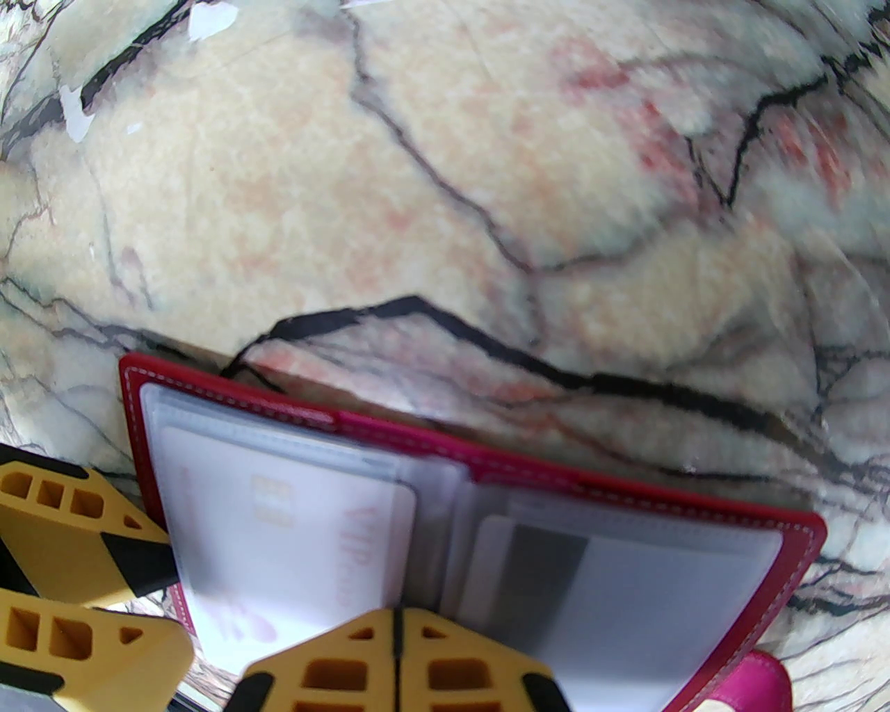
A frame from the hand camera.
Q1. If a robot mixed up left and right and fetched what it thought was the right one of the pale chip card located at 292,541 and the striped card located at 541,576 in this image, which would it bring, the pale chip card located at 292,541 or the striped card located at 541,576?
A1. the pale chip card

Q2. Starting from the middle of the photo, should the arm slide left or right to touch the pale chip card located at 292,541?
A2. left

